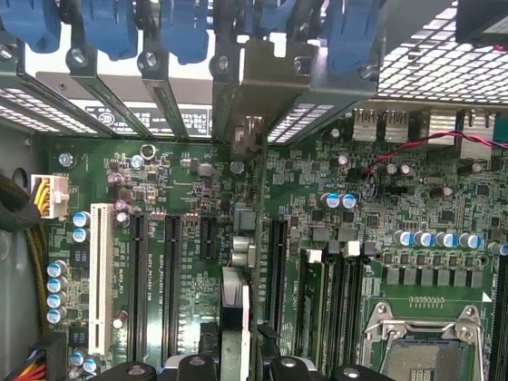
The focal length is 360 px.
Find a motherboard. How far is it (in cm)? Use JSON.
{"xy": [369, 269], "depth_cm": 21.7}
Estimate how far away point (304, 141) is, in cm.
21.1
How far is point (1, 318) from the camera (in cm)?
18.0
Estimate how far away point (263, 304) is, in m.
0.215
